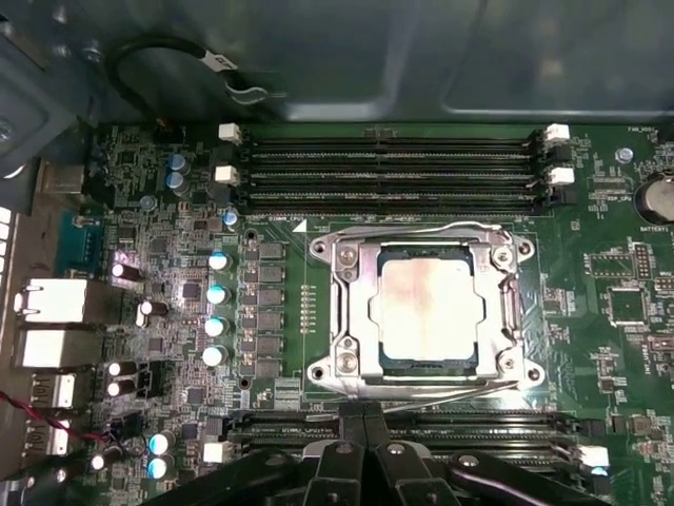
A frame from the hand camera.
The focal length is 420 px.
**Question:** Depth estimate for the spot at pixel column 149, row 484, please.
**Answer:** The distance from the camera to the spot at pixel column 149, row 484 is 17.5 cm.

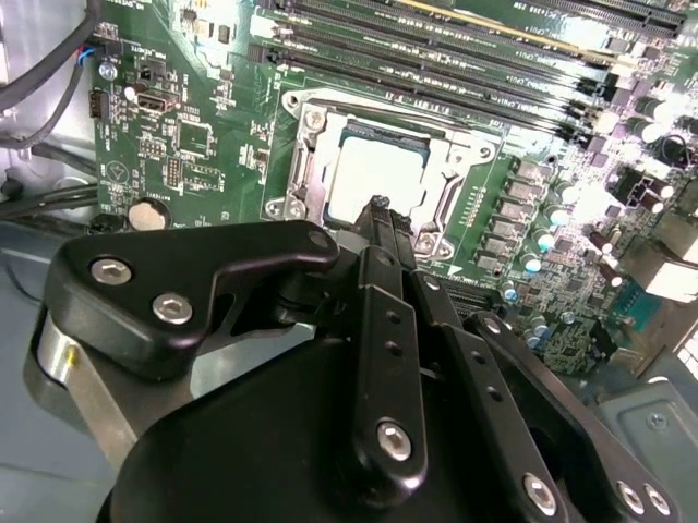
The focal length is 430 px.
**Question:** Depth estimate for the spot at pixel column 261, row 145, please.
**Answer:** The distance from the camera to the spot at pixel column 261, row 145 is 21.3 cm.

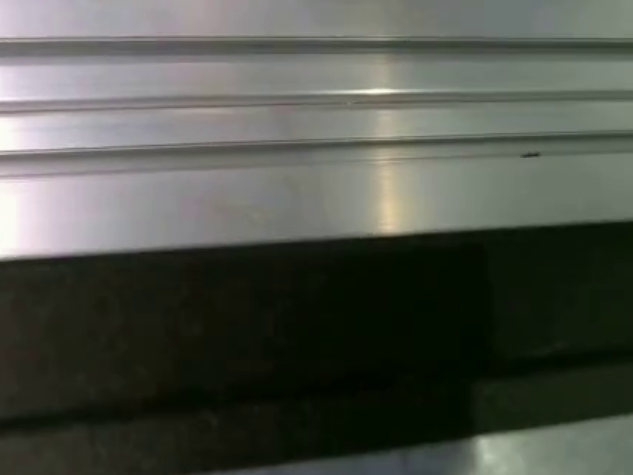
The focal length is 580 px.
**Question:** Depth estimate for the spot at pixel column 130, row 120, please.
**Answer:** The distance from the camera to the spot at pixel column 130, row 120 is 20.6 cm.

